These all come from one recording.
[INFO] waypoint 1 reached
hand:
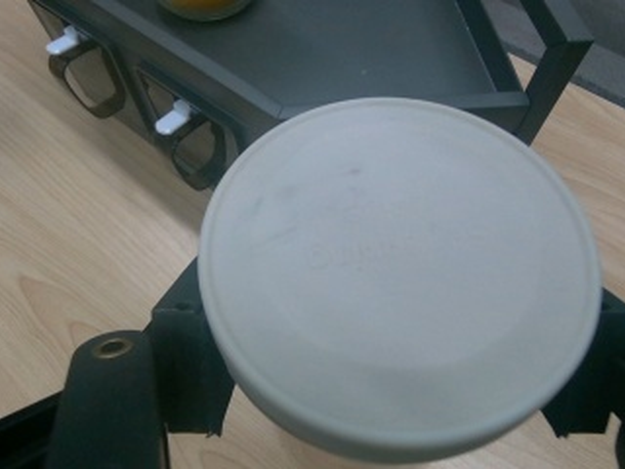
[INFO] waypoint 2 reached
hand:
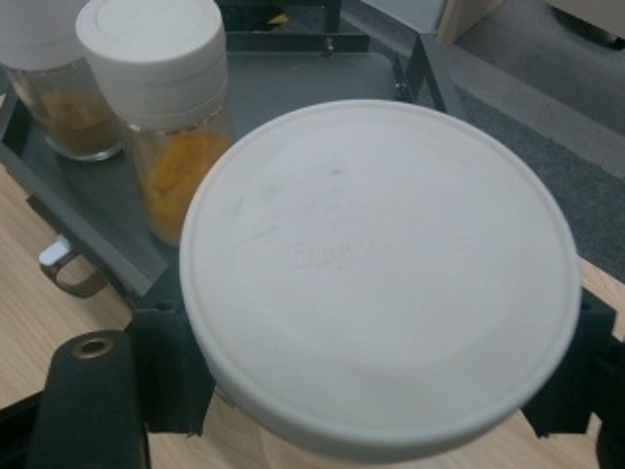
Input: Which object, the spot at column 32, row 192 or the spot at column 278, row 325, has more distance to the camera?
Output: the spot at column 32, row 192
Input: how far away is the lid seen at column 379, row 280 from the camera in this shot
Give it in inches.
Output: about 2.8 inches
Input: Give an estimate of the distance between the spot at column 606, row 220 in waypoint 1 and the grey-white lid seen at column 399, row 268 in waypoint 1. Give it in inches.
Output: about 12.6 inches
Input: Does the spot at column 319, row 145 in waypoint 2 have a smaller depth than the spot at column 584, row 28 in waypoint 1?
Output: yes
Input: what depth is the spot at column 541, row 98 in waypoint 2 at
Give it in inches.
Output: about 55.9 inches
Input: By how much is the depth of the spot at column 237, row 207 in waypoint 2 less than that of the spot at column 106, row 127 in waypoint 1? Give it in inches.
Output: 11.2 inches
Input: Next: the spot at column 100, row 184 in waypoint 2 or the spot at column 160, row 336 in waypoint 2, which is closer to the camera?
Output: the spot at column 160, row 336 in waypoint 2
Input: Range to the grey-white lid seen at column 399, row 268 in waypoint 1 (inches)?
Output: about 2.9 inches
